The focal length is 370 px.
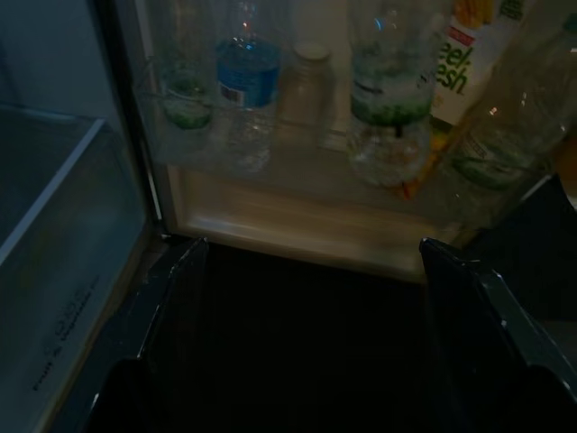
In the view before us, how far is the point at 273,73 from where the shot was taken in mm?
328

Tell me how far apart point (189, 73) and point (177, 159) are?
0.101m

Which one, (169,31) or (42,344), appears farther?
(42,344)

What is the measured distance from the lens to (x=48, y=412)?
457 mm

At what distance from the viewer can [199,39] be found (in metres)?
0.331

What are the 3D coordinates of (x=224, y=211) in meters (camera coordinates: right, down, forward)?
(-0.114, -0.004, 0.625)

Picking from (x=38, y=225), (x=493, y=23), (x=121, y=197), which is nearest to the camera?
(x=493, y=23)

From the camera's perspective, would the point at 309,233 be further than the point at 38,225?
Yes

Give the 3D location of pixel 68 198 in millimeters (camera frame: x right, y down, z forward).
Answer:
(-267, -17, 439)

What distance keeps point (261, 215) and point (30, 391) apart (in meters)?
0.380

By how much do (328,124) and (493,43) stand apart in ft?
0.535

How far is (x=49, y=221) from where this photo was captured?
40.9cm

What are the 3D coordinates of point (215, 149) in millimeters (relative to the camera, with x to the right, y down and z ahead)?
(-82, -69, 397)

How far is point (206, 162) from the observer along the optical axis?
1.350ft

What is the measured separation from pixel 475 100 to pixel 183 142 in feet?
0.955

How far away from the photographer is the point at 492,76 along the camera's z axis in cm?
31.8

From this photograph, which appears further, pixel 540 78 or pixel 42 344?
pixel 42 344

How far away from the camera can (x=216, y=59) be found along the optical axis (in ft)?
1.094

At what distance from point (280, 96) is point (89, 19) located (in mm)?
229

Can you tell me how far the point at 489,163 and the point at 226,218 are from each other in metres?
0.417

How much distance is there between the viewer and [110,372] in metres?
0.062

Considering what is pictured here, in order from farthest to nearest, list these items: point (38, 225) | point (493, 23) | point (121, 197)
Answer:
point (121, 197) > point (38, 225) > point (493, 23)

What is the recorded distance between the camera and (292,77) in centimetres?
36.2
